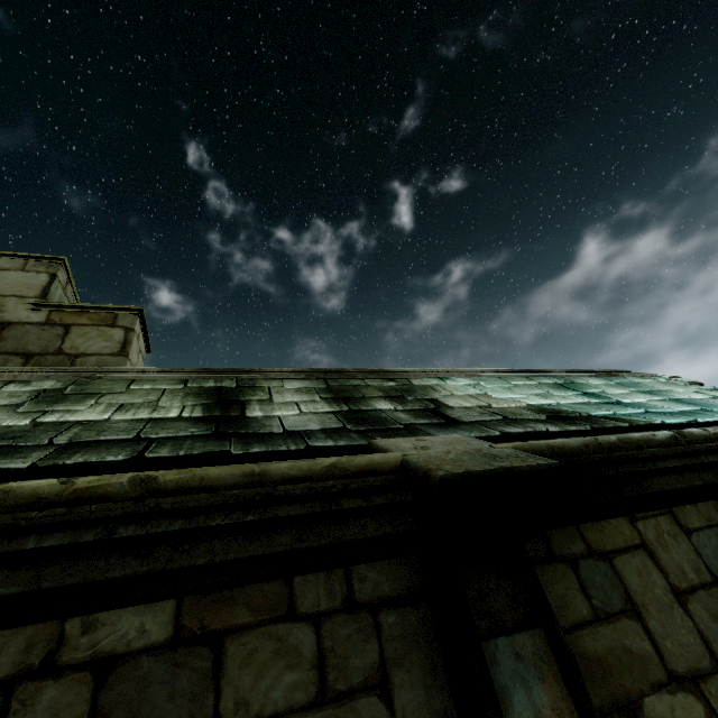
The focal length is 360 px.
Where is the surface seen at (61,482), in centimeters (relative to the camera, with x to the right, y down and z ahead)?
(-114, 47, 137)

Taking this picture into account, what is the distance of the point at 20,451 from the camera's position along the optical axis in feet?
6.15

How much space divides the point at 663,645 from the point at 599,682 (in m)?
0.47

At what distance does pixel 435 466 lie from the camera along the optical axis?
1.64 meters

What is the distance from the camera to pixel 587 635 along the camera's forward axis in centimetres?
175

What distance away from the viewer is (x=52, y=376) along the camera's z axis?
308 cm

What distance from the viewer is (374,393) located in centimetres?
352

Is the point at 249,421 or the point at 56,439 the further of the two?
the point at 249,421

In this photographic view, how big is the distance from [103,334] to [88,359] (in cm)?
35

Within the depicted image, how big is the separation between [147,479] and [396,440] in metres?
1.35

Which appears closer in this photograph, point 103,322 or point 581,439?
point 581,439

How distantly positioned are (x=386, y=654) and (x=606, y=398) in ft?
12.4

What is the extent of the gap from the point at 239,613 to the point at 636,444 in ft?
8.12

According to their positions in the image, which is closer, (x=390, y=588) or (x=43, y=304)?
(x=390, y=588)

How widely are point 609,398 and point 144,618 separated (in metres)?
4.59

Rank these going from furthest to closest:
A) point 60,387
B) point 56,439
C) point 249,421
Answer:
1. point 60,387
2. point 249,421
3. point 56,439

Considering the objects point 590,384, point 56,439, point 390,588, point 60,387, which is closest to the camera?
point 390,588

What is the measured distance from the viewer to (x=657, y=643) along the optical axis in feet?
5.97

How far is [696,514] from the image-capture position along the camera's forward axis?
7.91 ft

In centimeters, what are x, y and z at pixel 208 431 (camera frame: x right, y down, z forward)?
(-97, 46, 230)

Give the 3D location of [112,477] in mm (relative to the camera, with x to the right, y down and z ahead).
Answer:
(-981, 471, 1430)

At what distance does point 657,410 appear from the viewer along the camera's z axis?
11.9ft

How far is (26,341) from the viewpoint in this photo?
3.58 meters
